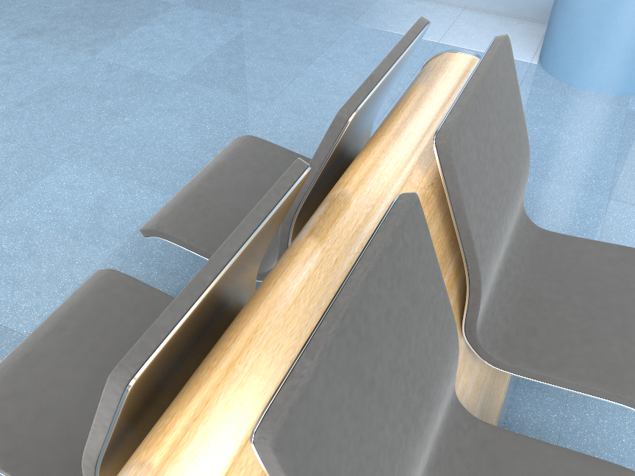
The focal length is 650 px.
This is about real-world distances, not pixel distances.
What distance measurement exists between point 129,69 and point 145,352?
2.63m

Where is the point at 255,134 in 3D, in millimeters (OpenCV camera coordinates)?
(-261, -438, 2744)

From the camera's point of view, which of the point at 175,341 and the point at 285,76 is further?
the point at 285,76

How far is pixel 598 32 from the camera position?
9.56 ft

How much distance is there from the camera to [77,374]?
1.34m

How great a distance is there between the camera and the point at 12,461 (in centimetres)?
120

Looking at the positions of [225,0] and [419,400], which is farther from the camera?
[225,0]

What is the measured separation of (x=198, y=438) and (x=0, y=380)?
0.70m

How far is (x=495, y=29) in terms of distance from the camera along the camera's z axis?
3591mm

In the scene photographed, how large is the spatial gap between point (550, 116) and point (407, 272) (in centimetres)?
221

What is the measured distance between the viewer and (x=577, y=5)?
116 inches

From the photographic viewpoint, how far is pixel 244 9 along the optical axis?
3.69 m

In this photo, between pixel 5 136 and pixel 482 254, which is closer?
pixel 482 254

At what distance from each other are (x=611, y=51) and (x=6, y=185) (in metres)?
2.63

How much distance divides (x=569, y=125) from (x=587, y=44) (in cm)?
43

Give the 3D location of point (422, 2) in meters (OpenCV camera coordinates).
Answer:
(0.62, -1.40, 3.84)

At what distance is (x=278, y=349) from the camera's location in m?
0.92

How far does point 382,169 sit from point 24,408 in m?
0.83

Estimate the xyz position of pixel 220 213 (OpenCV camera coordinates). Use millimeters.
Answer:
(-256, -65, 1733)

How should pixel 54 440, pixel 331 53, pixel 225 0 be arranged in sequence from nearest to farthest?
pixel 54 440 → pixel 331 53 → pixel 225 0

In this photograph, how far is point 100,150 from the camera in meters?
2.62

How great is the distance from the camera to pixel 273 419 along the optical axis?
0.71 meters

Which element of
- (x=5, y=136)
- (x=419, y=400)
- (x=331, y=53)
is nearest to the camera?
(x=419, y=400)
